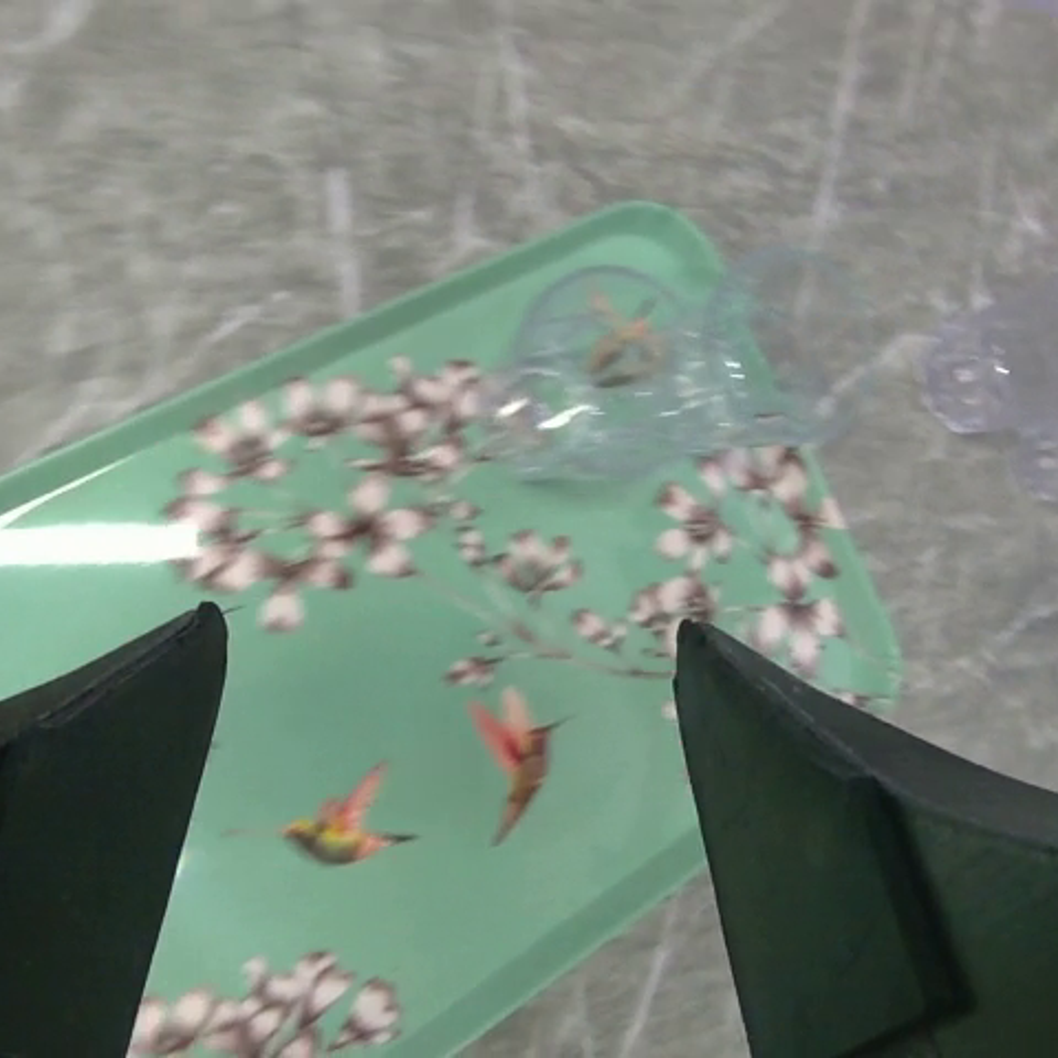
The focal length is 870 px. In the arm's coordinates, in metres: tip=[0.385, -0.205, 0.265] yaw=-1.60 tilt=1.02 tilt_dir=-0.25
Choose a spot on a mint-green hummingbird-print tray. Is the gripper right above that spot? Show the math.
Mint-green hummingbird-print tray: at (444, 803)
Spot straight below the gripper: (285, 628)
Offset right in the picture: about 0.074 m
Offset up in the picture: about -0.079 m
Picture right, in the arm's axes = (cos(yaw), sin(yaw)) = (cos(-1.60), sin(-1.60)) = (-0.029, -1.000)
Picture up, in the arm's axes = (-sin(yaw), cos(yaw)) = (1.000, -0.029)
Move = offset right * picture right + offset up * picture up = 0.074 * (-0.029, -1.000) + (-0.079) * (1.000, -0.029) = (-0.081, -0.072) m
New position = tip + move = (0.385, -0.205) + (-0.081, -0.072) = (0.304, -0.277) m
Distance to move = sqrt((-0.081)^2 + (-0.072)^2) = 0.108 m
Lined up (within 0.02 m)? 0.108 >= 0.02, so no
